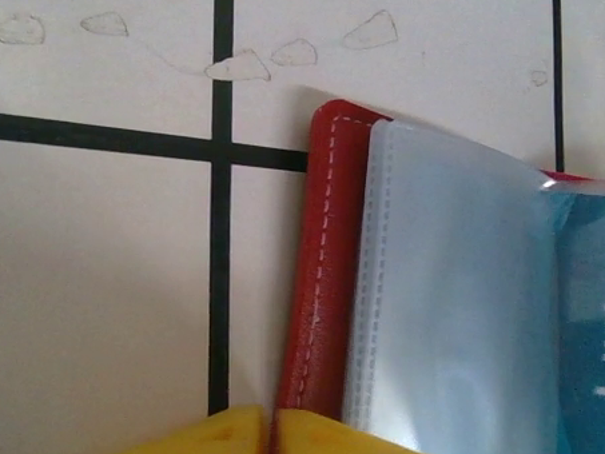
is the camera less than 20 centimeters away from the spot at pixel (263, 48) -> yep
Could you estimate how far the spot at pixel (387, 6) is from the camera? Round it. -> 12 centimeters
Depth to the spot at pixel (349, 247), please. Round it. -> 10 centimeters
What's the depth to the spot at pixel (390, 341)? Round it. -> 10 centimeters
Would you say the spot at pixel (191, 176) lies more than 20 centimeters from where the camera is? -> nope
